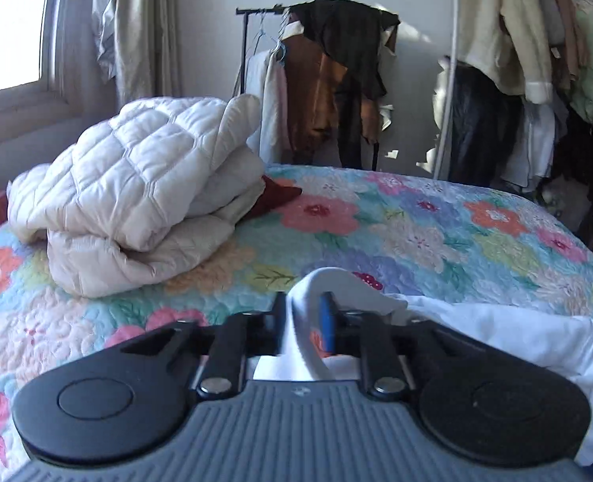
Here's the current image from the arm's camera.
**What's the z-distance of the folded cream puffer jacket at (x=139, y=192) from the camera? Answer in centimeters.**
About 29 centimeters from the camera.

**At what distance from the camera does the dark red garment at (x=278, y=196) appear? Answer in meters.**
Estimated at 0.56 meters.

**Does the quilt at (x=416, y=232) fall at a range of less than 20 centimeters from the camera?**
No

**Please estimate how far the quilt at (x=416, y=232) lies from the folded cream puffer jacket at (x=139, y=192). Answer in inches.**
The distance is about 18 inches.

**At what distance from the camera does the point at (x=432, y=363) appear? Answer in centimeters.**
About 7 centimeters from the camera.

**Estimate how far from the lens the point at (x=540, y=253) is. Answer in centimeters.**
Maybe 45 centimeters.

